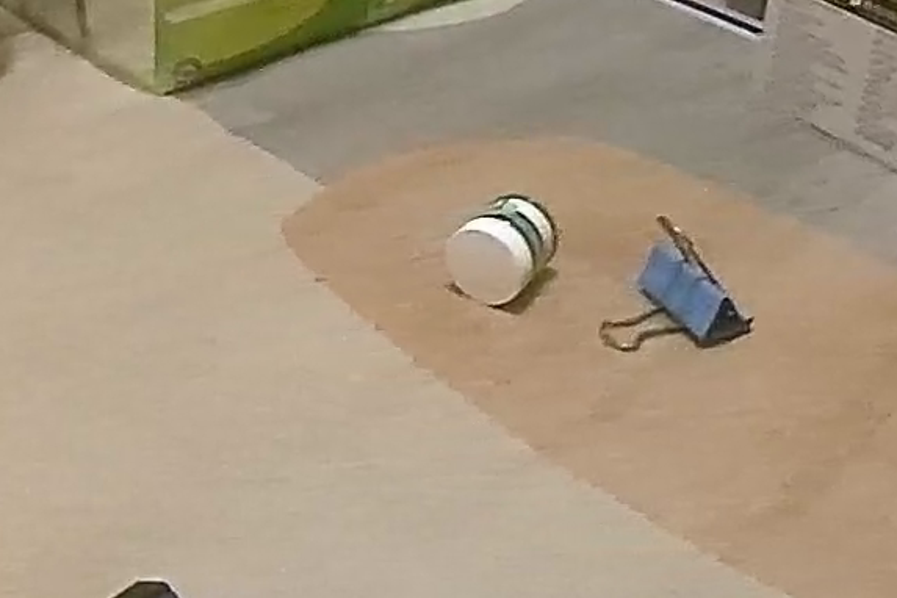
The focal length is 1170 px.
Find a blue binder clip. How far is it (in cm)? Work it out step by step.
Pixel: (697, 306)
Edge pixels: (636, 281), (738, 336)
Apparent size = √((738 − 636)² + (336 − 281)²) = 116 px
Physical size ≈ 4.3 cm
Distance = focal length × physical size / apparent size = 1170 × 4.3 / 116 = 43.4 cm
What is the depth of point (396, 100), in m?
0.551
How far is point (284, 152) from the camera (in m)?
0.504
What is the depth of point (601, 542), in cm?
33.9
